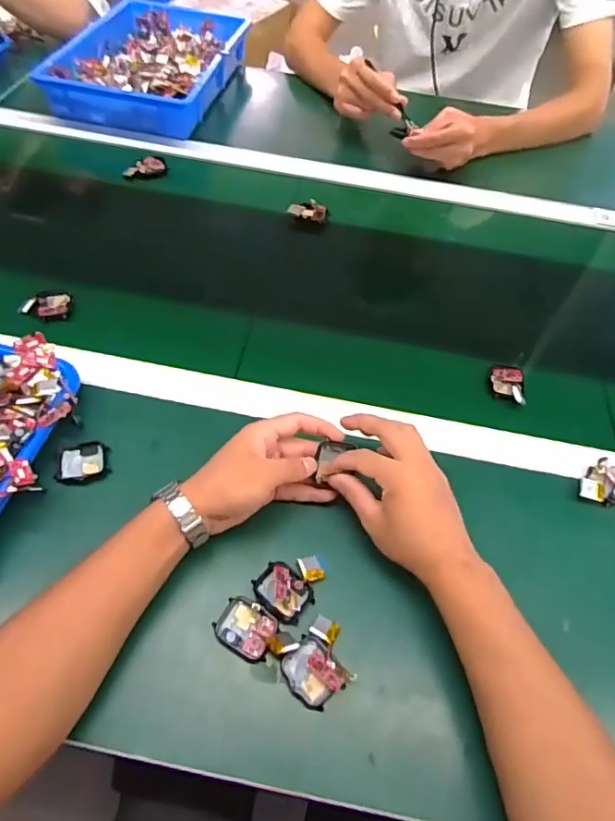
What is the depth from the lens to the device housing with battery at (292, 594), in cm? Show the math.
Edge pixels: (313, 556), (265, 609)
True size across the line of sight ≈ 6.0 cm
Apparent size = √((313 - 265)² + (609 - 556)²) = 72 px
Focal length ≈ 530 px
Depth = focal length × true size / apparent size = 530 × 6.0 / 72 = 44.2 cm
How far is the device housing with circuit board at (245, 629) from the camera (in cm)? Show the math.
Edge pixels: (213, 623), (264, 657)
True size across the line of sight ≈ 4.9 cm
Apparent size = √((264 - 213)² + (657 - 623)²) = 61 px
Depth = focal length × true size / apparent size = 530 × 4.9 / 61 = 42.6 cm
